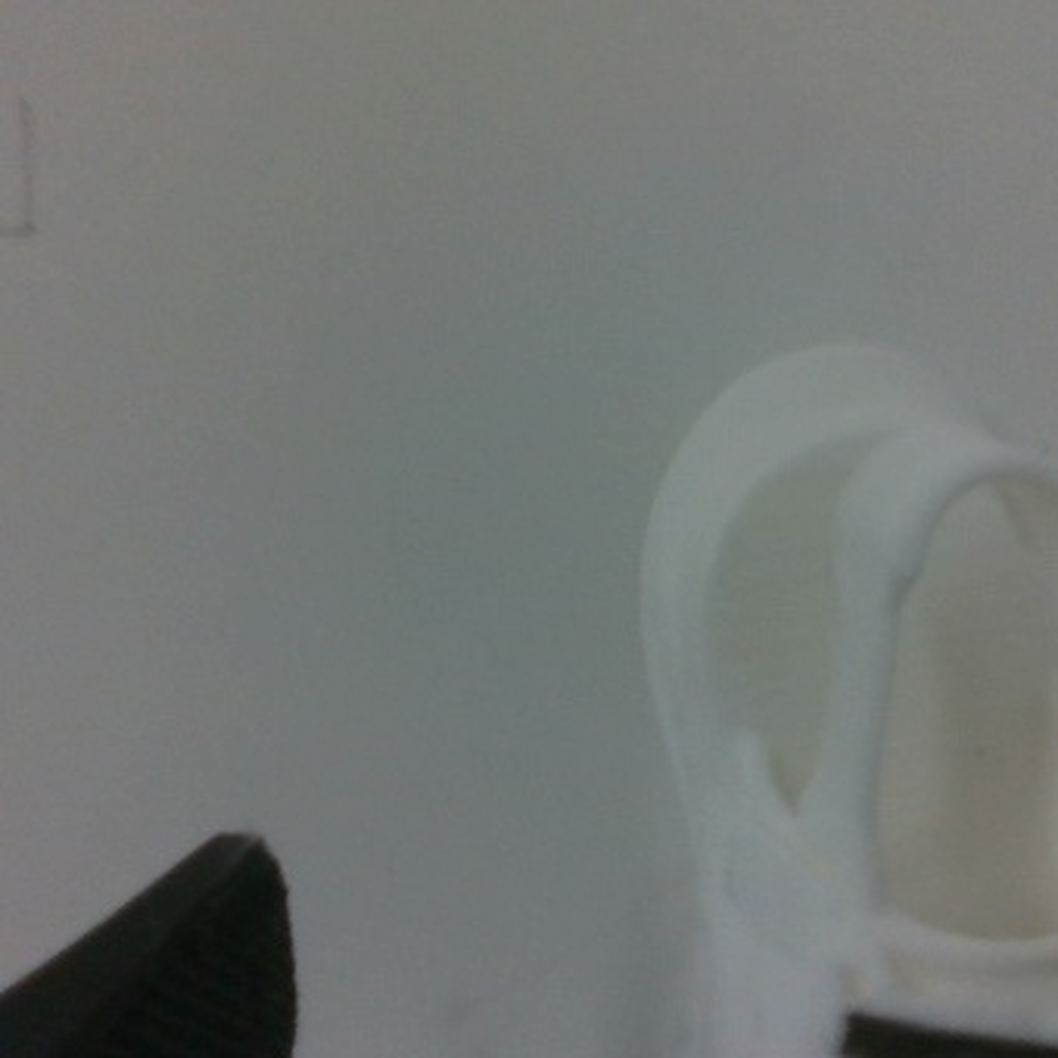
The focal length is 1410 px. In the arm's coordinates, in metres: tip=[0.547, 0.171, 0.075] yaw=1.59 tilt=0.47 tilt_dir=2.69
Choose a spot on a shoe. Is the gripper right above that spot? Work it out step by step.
Shoe: pixel (910, 714)
Spot straight below the gripper: (593, 837)
Error right in the picture ≈ 0.040 m
Error up in the picture ≈ 0.015 m
Picture right, in the arm's axes = (cos(yaw), sin(yaw)) = (cos(1.59), sin(1.59)) = (-0.019, 1.000)
Picture up, in the arm's axes = (-sin(yaw), cos(yaw)) = (-1.000, -0.019)
Move = error right × picture right + error up × picture up = 0.040 × (-0.019, 1.000) + 0.015 × (-1.000, -0.019) = (-0.016, 0.040) m
New position = tip + move = (0.547, 0.171) + (-0.016, 0.040) = (0.531, 0.211) m
Length of the move = √((-0.016)² + 0.040²) = 0.043 m
Lined up (within 0.02 m)? 0.043 ≥ 0.02, so no
